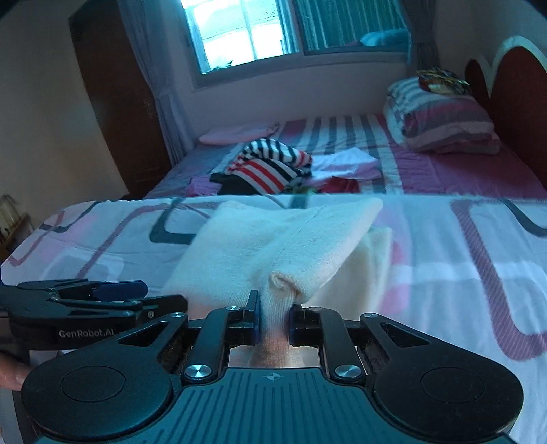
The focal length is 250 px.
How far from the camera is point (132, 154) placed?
223.5cm

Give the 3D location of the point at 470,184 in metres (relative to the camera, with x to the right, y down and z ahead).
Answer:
(0.753, -0.194, 0.730)

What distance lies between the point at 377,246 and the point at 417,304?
0.07 metres

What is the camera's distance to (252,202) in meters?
0.40

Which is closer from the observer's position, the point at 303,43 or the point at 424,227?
the point at 424,227

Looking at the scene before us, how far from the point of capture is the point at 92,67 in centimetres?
164.1

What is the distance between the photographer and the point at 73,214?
55.3 centimetres

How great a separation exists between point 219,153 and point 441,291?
4.833ft

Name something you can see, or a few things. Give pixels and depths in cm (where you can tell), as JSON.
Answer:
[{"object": "patterned bedspread", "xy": [461, 259], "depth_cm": 21.9}, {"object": "cream knit garment", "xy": [273, 239]}, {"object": "window", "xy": [246, 30]}, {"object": "striped pillow", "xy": [441, 115], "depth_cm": 85.0}, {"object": "dark wardrobe", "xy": [116, 99], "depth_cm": 185.1}]

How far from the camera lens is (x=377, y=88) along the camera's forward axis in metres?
1.41

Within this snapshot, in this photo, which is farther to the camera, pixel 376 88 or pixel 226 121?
pixel 226 121

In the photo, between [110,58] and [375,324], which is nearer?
[375,324]

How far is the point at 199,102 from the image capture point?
70.33 inches

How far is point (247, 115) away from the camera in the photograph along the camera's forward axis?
5.825ft

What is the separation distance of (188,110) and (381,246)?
2.07 meters

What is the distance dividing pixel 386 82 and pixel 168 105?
1619mm

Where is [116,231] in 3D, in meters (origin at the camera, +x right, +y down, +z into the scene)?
(-0.295, -0.010, 0.428)

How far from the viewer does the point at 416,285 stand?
21.3cm
